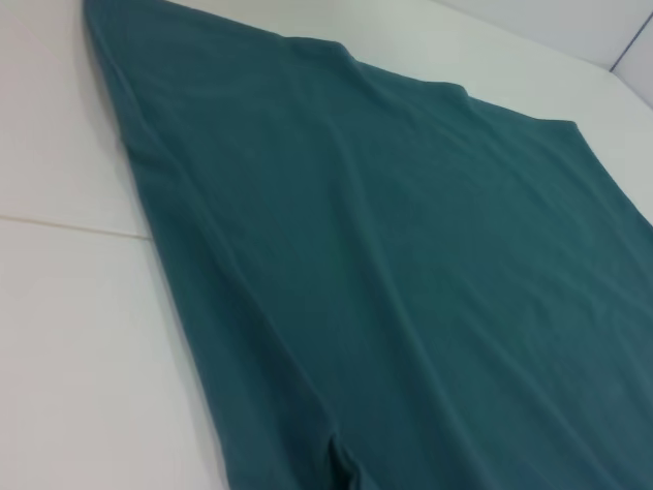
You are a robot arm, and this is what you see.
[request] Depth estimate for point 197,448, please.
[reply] 24.4 centimetres
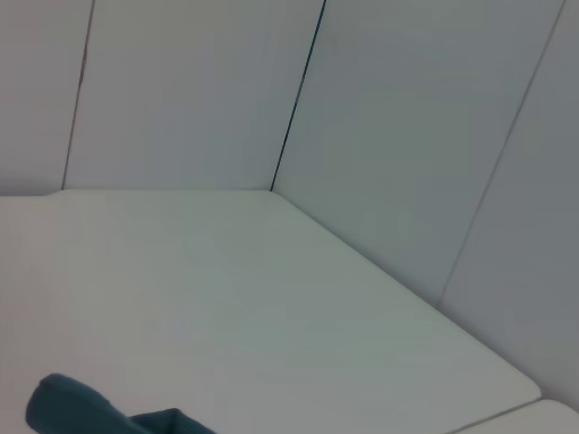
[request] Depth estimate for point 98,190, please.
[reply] 101.6 centimetres
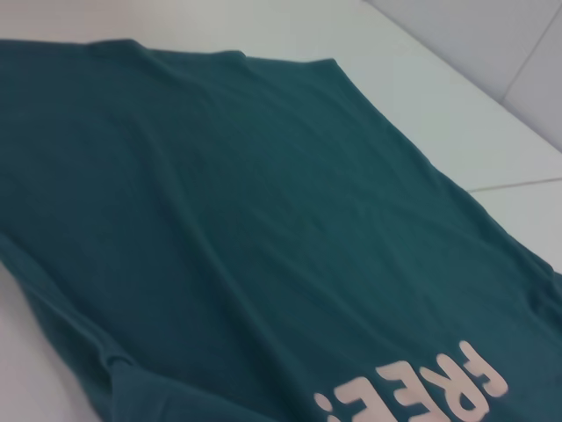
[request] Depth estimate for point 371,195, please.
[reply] 55.2 centimetres
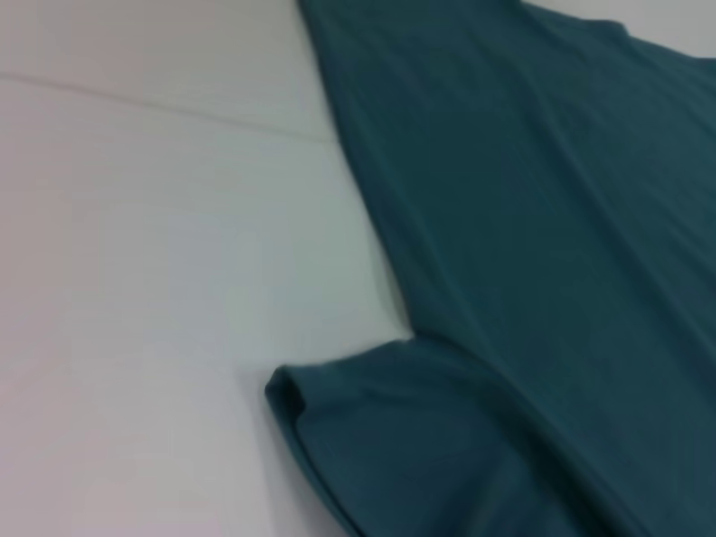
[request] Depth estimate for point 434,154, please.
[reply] 39.6 centimetres
